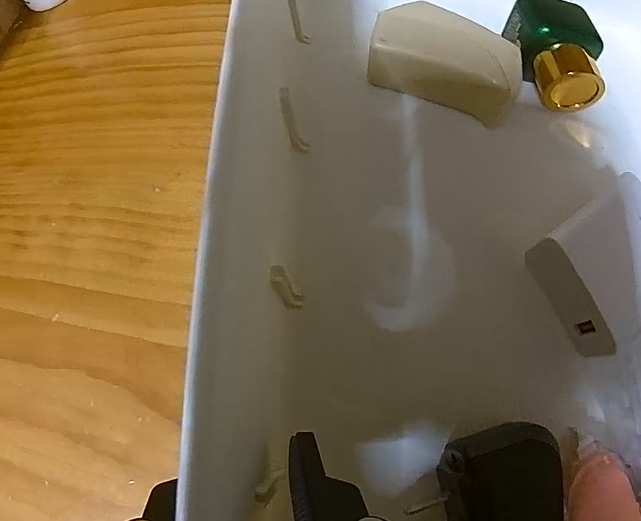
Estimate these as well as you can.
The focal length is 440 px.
- foreground pick, the wooden table located at (53, 257) vs point (318, 1): wooden table located at (53, 257)
- the wooden table located at (53, 257) to point (318, 1) dist (millimetres): 173
- measured depth of point (383, 511) (millimetres): 130
- depth reading for point (532, 165) (millimetres): 167
- point (69, 105) depth (millimetres): 182
- point (232, 464) or point (12, 285) in front: point (232, 464)
- point (12, 285) to point (192, 150) straight line (millimetres): 98
